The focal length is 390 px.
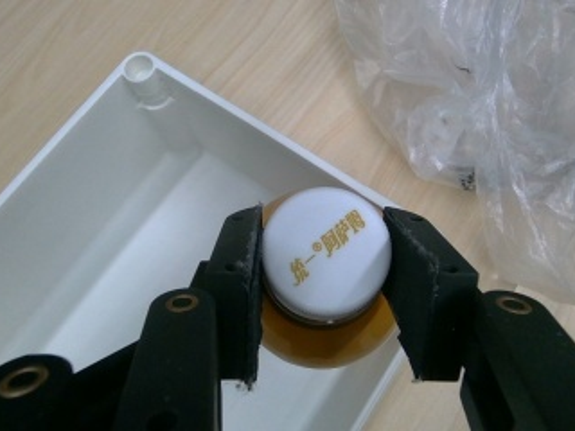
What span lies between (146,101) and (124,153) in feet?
0.125

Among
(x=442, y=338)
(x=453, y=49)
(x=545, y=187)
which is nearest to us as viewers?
(x=442, y=338)

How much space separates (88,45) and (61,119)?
0.219ft

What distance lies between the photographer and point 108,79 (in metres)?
0.206

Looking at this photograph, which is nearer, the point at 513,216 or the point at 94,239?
the point at 513,216

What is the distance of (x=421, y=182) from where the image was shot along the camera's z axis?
0.874ft

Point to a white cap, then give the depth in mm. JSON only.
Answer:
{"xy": [322, 252], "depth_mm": 89}

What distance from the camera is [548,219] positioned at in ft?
0.670

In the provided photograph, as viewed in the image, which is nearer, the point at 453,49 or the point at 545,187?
the point at 545,187

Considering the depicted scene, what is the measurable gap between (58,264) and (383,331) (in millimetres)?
222

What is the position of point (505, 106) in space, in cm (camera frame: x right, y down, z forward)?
(12.3, -6.2, 21.9)

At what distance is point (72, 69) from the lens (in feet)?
1.004

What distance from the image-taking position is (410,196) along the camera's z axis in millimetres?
264

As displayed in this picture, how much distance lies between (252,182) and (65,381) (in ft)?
0.710

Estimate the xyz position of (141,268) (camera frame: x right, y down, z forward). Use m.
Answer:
(-0.097, 0.035, 0.258)

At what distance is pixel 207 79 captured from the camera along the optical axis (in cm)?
29.6

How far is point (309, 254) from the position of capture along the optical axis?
0.089 m

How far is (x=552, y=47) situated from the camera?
219mm
